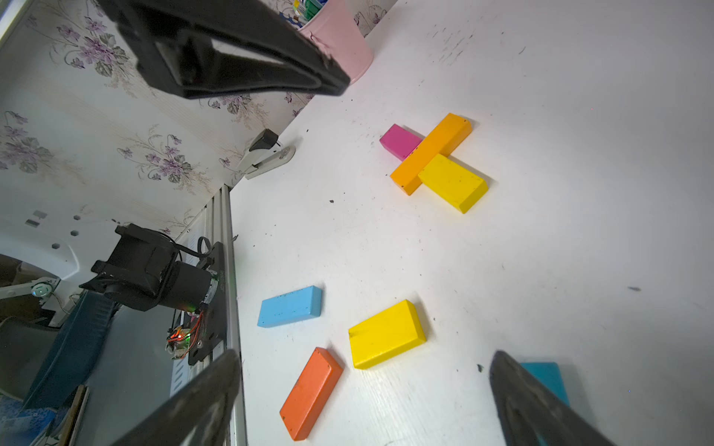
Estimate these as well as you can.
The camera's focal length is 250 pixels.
<question>Compared with the surface at <587, 295>, is the white stapler at <266, 154> farther from the camera?</question>
<answer>Yes.</answer>
<question>Is the surface at <523, 290> nearer than 26 cm to the camera or not?</question>
<answer>Yes.</answer>
<question>between the surface at <188, 120> and the surface at <104, 283> which is further from camera</question>
<answer>The surface at <188, 120>.</answer>
<question>Depth-wise, the surface at <579, 249> or the surface at <323, 126>: which comes first?</question>
<answer>The surface at <579, 249>.</answer>
<question>If I'm looking through this camera, how far away is the surface at <623, 411>?</question>
<answer>12.4 cm.</answer>
